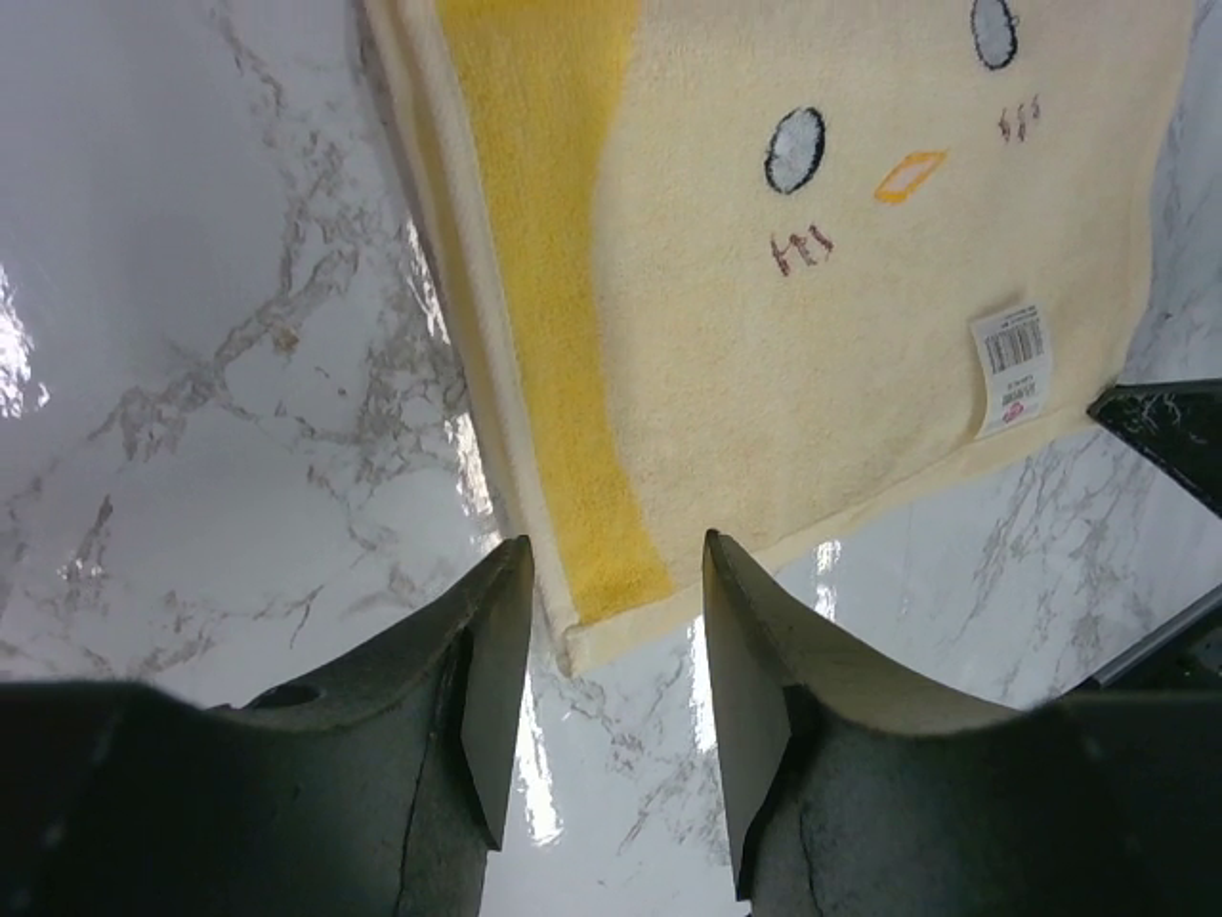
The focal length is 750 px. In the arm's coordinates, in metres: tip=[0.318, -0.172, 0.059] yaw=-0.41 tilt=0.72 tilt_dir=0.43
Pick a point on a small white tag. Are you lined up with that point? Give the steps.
Small white tag: at (1016, 335)
Where the gripper would land if it went straight down: (530, 487)
Error right in the image ~ 0.185 m
Error up in the image ~ 0.018 m
Image right, in the arm's axes = (cos(yaw), sin(yaw)) = (cos(-0.41), sin(-0.41)) = (0.917, -0.399)
Image up, in the arm's axes = (-sin(yaw), cos(yaw)) = (0.399, 0.917)
Move = error right * image right + error up * image up = 0.185 * (0.917, -0.399) + 0.018 * (0.399, 0.917) = (0.177, -0.057) m
Target = tip + move = (0.318, -0.172) + (0.177, -0.057) = (0.495, -0.229) m
Length of the move = sqrt(0.177**2 + (-0.057)**2) = 0.186 m
Lined up (within 0.02 m)? 0.186 >= 0.02, so no
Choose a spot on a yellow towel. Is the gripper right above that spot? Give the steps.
Yellow towel: at (791, 262)
Where the gripper would land if it went straight down: (530, 487)
Error right in the image ~ 0.083 m
Error up in the image ~ 0.048 m
Image right, in the arm's axes = (cos(yaw), sin(yaw)) = (cos(-0.41), sin(-0.41)) = (0.917, -0.399)
Image up, in the arm's axes = (-sin(yaw), cos(yaw)) = (0.399, 0.917)
Move = error right * image right + error up * image up = 0.083 * (0.917, -0.399) + 0.048 * (0.399, 0.917) = (0.095, 0.011) m
Target = tip + move = (0.318, -0.172) + (0.095, 0.011) = (0.413, -0.161) m
Length of the move = sqrt(0.095**2 + 0.011**2) = 0.096 m
Lined up (within 0.02 m)? 0.096 >= 0.02, so no
